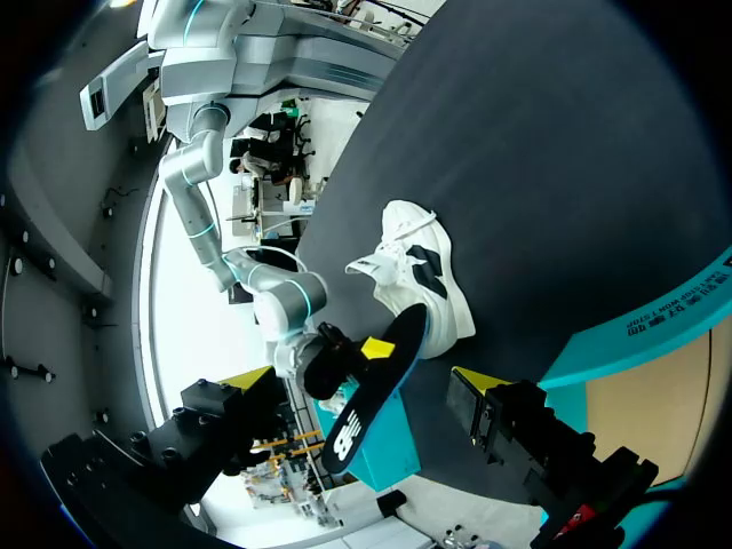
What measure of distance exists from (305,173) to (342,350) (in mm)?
3716

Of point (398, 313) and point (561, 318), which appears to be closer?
point (561, 318)

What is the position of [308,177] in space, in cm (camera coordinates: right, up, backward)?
(-84.0, 156.1, -338.9)

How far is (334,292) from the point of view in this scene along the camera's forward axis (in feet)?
2.77

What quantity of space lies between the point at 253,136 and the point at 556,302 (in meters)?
4.23

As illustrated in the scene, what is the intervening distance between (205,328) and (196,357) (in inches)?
16.80

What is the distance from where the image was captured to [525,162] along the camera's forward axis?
0.796 feet

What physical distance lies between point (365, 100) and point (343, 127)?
1.83 meters

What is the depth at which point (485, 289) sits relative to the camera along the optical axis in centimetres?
33.3

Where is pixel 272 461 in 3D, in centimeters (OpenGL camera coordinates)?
(-119.8, -239.9, -236.6)

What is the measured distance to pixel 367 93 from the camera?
73.5cm

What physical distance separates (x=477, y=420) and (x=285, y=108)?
16.531 feet

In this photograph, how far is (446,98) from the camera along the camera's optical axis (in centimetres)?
32.7

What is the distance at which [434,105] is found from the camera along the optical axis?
35.6 cm

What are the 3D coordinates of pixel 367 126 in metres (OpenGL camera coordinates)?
(0.012, 0.413, -0.555)

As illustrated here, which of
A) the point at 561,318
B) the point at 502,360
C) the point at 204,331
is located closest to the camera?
the point at 561,318

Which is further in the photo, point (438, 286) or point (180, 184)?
point (180, 184)

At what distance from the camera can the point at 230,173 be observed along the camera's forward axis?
3.54 meters

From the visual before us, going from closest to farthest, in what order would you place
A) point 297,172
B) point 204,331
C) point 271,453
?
point 271,453 < point 204,331 < point 297,172

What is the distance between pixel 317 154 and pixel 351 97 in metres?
2.59

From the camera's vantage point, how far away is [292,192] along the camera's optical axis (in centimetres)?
273.0

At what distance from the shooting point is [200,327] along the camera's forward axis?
2.72 m
